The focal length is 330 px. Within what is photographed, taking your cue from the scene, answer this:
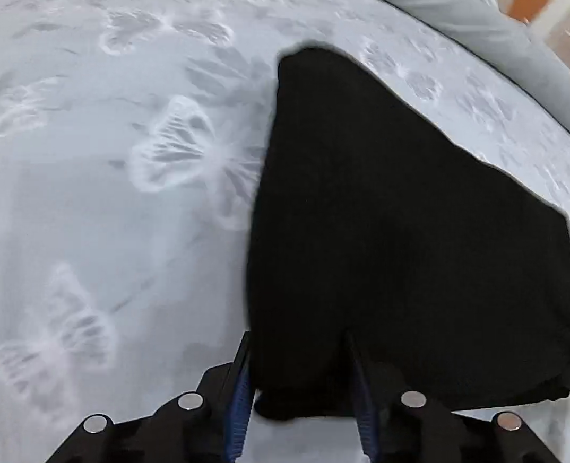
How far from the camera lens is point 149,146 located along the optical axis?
19.7 cm

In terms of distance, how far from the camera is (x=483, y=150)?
346mm

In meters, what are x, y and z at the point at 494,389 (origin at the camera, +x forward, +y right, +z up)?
(0.164, 0.138, -0.102)

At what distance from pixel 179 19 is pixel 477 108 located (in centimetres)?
43.5

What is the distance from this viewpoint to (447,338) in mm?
172

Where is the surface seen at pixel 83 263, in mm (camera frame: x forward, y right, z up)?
(148, -106, -15)

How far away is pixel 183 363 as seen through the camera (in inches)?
5.57

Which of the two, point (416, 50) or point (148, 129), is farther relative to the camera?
point (416, 50)

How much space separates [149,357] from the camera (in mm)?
137

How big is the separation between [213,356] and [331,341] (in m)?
0.058

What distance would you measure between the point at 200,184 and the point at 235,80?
0.118 meters

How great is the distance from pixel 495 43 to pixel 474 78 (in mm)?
256

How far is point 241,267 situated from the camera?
176mm

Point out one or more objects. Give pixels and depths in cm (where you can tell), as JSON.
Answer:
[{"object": "black pants", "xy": [398, 239]}, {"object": "bed sheet", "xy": [63, 227], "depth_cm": 15.3}]

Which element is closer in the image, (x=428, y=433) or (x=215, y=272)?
(x=428, y=433)

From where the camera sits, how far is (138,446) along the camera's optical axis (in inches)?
2.36

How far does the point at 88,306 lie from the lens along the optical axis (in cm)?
13.9
